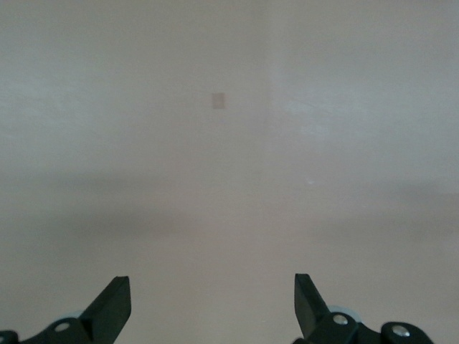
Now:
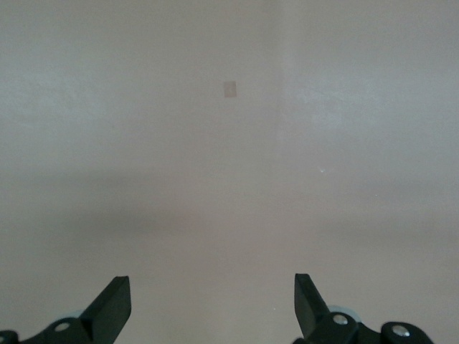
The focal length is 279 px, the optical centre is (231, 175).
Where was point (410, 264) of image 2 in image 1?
[398, 274]
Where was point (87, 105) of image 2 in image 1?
[72, 116]
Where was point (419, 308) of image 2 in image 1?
[407, 319]
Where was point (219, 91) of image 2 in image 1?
[207, 102]
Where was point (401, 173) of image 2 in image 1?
[388, 184]
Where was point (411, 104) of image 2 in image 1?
[397, 117]
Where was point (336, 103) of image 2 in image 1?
[324, 115]
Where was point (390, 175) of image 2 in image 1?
[377, 186]
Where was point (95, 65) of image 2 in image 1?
[81, 75]
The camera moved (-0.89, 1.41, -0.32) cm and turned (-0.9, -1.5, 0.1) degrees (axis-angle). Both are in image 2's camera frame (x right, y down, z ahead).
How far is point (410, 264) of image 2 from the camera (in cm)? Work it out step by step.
Match in image 1: (398, 274)
Lens distortion: small
With the camera's turn undone = (398, 274) rotated by (0.9, 1.5, -0.1) degrees = (407, 270)
Shift in y = 270 - 264 = 6 px, too small to triangulate
Depth ≈ 59.7 cm
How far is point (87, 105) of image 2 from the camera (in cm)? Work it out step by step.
Match in image 1: (72, 116)
Lens distortion: small
With the camera's turn undone = (72, 116) rotated by (0.9, 1.5, -0.1) degrees = (81, 113)
Shift in y = 113 - 105 = 8 px, too small to triangulate
Depth ≈ 52.3 cm
